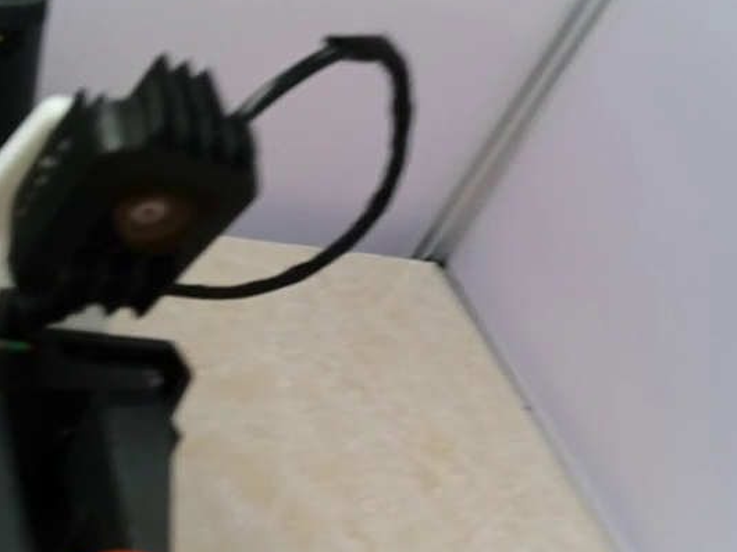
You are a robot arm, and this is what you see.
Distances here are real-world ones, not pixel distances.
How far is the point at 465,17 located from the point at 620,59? 7.5 inches
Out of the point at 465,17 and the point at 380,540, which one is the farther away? the point at 465,17
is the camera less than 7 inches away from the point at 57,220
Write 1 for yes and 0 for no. 1
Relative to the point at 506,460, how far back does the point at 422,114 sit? 5.0 inches
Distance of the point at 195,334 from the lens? 25.8 inches
